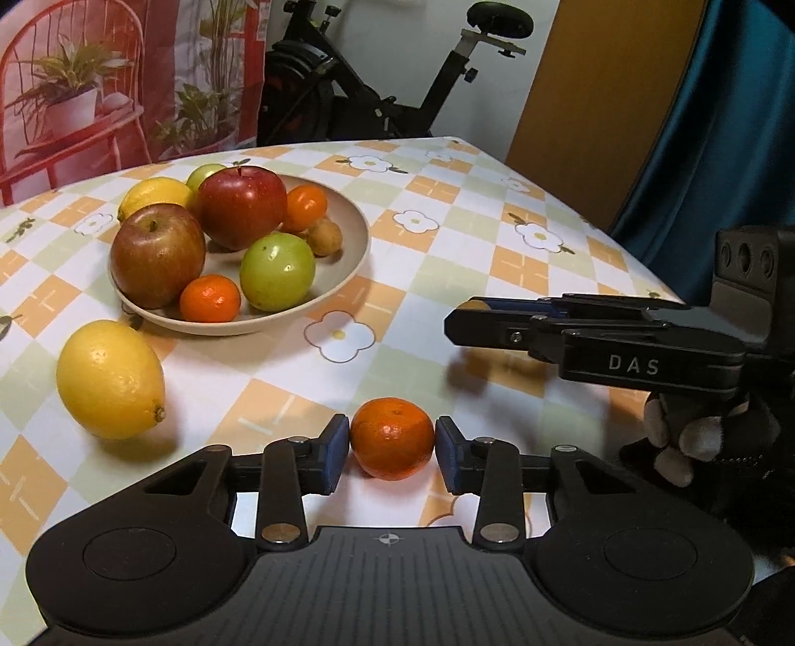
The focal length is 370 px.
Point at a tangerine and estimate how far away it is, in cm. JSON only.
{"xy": [393, 445], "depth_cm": 14.3}
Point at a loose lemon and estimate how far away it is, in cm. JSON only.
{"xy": [110, 380], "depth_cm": 12.7}
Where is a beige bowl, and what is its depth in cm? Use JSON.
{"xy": [351, 226], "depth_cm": 28.6}
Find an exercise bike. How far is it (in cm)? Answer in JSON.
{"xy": [388, 100], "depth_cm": 89.0}
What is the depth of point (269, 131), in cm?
123.4
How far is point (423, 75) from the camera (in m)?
1.170
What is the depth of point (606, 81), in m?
0.564
